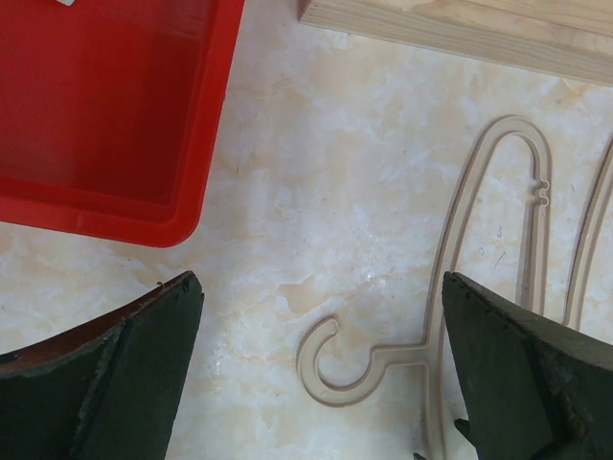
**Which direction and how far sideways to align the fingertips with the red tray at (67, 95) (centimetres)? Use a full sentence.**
The side offset from the fingertips to the red tray at (67, 95) works out to 16.9 cm left.

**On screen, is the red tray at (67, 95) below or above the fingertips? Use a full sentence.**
The red tray at (67, 95) appears above the fingertips in the shot.

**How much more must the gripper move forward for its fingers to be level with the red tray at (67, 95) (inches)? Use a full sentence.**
The approach depth from the fingertips to the red tray at (67, 95) is about 6.4 in.

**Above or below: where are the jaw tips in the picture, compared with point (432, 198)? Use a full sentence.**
In the picture, the jaw tips are below point (432, 198).

